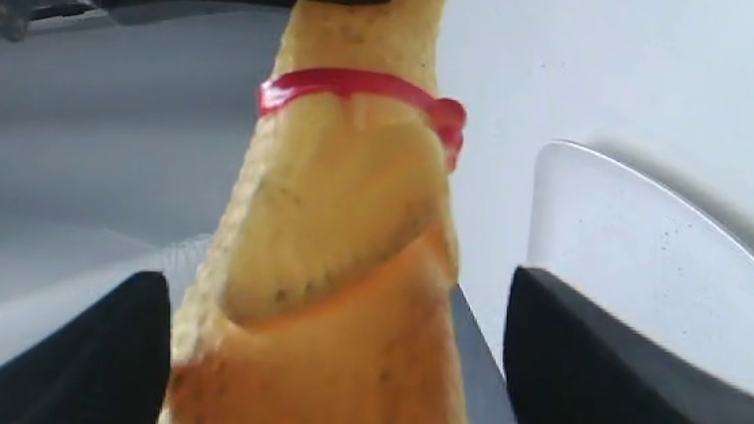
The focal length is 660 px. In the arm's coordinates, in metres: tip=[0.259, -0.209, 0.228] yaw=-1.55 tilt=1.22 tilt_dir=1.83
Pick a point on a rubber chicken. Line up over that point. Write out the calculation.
Rubber chicken: at (315, 403)
Spot straight below the gripper: (341, 344)
Offset right in the image ≈ 0.015 m (measured parallel to the ground, though from here the point appears left of the landing spot)
Offset up in the image ≈ 0.006 m (measured parallel to the ground, though from here the point appears below the landing spot)
Image right, in the arm's axes = (cos(yaw), sin(yaw)) = (cos(-1.55), sin(-1.55)) = (0.021, -1.000)
Image up, in the arm's axes = (-sin(yaw), cos(yaw)) = (1.000, 0.021)
Move = offset right × image right + offset up × image up = 0.015 × (0.021, -1.000) + 0.006 × (1.000, 0.021) = (0.006, -0.015) m
Target = tip + move = (0.259, -0.209) + (0.006, -0.015) = (0.265, -0.224) m
Distance to move = √(0.006² + (-0.015)²) = 0.016 m
Already lined up (within 0.02 m)? 0.016 < 0.02, so yes
